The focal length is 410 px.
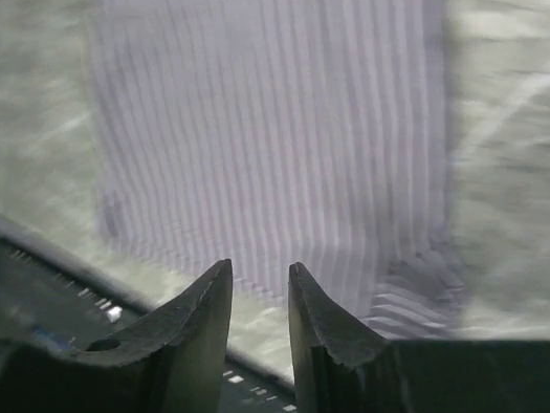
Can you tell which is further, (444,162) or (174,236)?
(174,236)

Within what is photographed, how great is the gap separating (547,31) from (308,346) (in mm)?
149

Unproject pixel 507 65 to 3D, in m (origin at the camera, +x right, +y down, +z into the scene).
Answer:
(0.089, -0.054, 0.158)

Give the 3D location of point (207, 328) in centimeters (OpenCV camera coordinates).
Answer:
(-1.6, 3.0, 9.9)

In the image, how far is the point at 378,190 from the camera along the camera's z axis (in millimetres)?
189

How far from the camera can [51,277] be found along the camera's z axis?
29.6 cm

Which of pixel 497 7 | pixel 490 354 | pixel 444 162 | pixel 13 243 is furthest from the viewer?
pixel 13 243

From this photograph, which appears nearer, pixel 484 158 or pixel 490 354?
pixel 490 354

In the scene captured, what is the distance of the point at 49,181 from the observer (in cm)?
26.9

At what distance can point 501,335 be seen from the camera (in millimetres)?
190

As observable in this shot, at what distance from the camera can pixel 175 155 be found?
8.89 inches

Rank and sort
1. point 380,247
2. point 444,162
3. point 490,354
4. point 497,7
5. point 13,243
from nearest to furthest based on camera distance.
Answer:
1. point 490,354
2. point 497,7
3. point 444,162
4. point 380,247
5. point 13,243

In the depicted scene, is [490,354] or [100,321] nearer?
[490,354]

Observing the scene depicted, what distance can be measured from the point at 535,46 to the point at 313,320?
136 mm

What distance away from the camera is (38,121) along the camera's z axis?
256 millimetres

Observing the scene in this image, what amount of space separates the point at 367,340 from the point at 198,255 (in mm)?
175

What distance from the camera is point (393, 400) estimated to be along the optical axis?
0.102 ft

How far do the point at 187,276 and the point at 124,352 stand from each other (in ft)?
0.603

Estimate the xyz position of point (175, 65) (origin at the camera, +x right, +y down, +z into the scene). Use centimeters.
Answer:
(-5.0, -7.1, 21.0)

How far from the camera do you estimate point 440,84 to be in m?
0.168

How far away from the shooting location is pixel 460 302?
19.2 cm

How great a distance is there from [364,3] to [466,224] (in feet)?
0.339

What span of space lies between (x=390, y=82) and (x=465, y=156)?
4.4cm
